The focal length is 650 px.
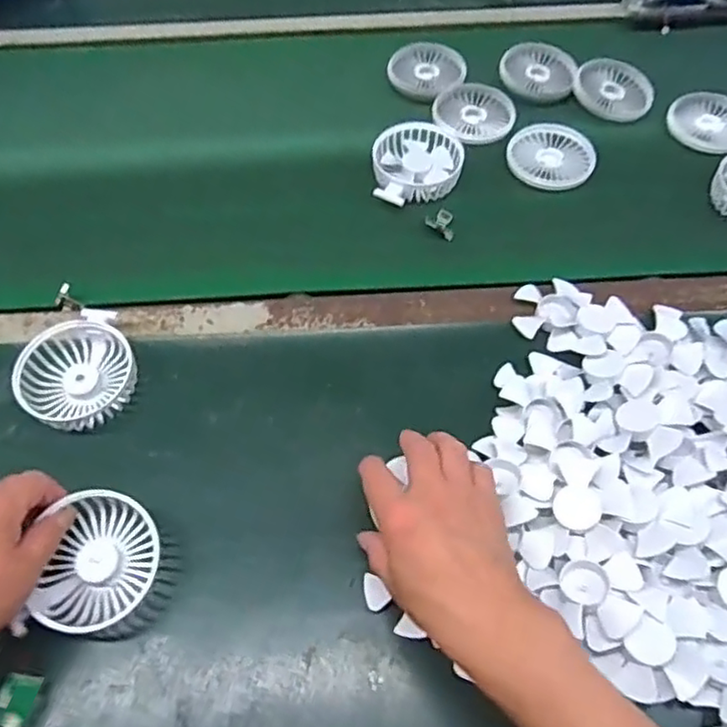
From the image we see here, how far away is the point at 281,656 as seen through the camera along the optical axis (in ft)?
1.425

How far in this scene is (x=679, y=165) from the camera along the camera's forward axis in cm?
67.6

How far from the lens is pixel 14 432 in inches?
20.12

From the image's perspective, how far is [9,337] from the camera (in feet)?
1.855

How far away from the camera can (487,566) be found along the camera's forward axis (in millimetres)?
358

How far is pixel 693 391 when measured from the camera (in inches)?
20.03

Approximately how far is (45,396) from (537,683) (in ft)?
1.369

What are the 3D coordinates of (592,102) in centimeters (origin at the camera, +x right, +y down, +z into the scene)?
(25.4, -28.9, 71.8)

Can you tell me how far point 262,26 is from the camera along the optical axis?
2.640 feet

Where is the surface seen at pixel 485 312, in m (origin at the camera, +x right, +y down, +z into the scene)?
(0.107, -0.045, 0.571)

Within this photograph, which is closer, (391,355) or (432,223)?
(391,355)

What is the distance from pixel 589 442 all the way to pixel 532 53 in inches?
19.45

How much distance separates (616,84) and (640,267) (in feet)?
0.814

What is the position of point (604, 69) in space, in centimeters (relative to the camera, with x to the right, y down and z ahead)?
(27.0, -33.0, 72.7)

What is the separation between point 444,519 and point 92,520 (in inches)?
9.96

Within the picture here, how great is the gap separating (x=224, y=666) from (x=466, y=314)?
33.8cm

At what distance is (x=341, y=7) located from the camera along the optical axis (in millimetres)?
830

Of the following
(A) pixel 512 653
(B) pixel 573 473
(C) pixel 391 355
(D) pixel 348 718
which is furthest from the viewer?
(C) pixel 391 355

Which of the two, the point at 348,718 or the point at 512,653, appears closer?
the point at 512,653

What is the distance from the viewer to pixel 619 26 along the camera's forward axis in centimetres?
81.7

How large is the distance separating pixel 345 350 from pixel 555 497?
20.8 centimetres

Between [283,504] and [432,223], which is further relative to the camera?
[432,223]

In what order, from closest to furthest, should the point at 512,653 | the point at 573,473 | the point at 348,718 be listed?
1. the point at 512,653
2. the point at 348,718
3. the point at 573,473
